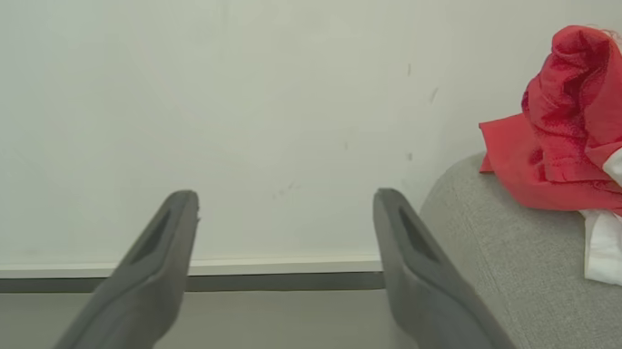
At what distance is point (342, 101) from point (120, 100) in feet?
1.03

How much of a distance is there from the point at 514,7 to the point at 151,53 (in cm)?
45.7

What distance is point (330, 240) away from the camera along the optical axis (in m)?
0.70

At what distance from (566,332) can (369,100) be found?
1.274 feet

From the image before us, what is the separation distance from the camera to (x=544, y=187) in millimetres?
326

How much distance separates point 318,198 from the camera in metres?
0.67

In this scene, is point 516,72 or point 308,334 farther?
point 308,334

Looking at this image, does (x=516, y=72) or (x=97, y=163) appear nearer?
(x=516, y=72)

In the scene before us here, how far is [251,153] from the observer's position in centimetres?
64.4

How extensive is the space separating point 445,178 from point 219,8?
1.126 ft

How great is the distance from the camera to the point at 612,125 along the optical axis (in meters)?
0.28

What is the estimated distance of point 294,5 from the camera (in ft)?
1.80

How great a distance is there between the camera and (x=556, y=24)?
1.741 feet

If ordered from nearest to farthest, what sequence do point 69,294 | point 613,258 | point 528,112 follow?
point 613,258 < point 528,112 < point 69,294

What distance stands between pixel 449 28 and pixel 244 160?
1.069ft

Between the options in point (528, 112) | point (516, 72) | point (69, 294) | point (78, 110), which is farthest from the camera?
point (69, 294)

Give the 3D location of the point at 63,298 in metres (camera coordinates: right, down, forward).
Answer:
(-0.460, 0.231, 0.795)

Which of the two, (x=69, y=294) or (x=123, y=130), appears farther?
(x=69, y=294)

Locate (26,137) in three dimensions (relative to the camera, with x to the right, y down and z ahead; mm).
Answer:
(-435, -57, 664)

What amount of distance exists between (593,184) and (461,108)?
0.30 meters

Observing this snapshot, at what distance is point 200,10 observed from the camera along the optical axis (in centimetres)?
55.9

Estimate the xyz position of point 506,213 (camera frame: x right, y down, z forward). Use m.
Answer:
(0.164, 0.033, 0.373)

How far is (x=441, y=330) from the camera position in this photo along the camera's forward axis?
0.240 feet
